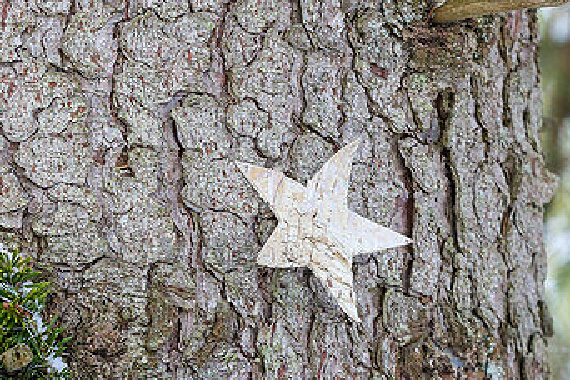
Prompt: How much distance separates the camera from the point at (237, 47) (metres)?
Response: About 0.723 m

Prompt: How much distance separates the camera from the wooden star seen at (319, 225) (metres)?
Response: About 0.732 m

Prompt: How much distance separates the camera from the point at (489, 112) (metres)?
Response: About 0.791 m

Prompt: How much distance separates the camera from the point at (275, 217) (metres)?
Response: About 0.725 m

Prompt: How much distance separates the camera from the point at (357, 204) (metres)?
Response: About 0.743 m

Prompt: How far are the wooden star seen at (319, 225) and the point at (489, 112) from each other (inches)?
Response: About 4.6 in

